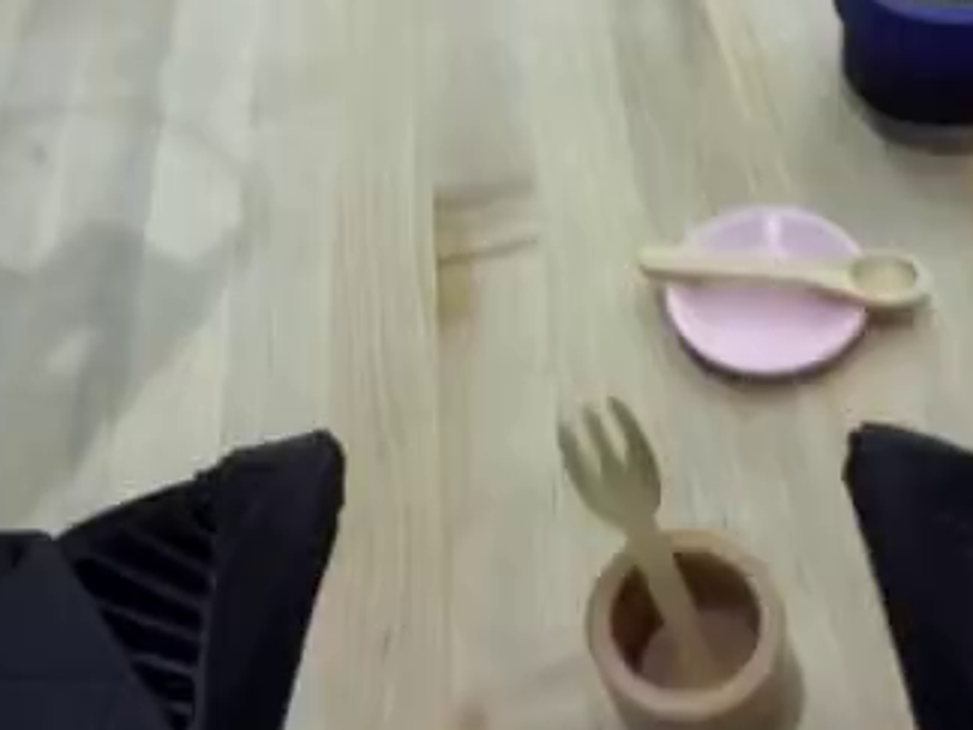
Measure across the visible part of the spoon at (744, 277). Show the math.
Real size ≈ 10.7 cm
Endpoints: (646, 275), (925, 283)
Size in pixels = √((925 - 646)² + (283 - 275)²) = 279 px
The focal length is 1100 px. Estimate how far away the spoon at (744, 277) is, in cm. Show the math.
Distance = focal length × real size / size in pixels = 1100 × 10.7 / 279 = 42.2 cm
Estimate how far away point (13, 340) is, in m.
0.487
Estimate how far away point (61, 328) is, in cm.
48.7
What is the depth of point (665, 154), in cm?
48.7
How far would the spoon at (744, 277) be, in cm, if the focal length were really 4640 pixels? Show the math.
Distance = focal length × real size / size in pixels = 4640 × 10.7 / 279 = 177.9 cm
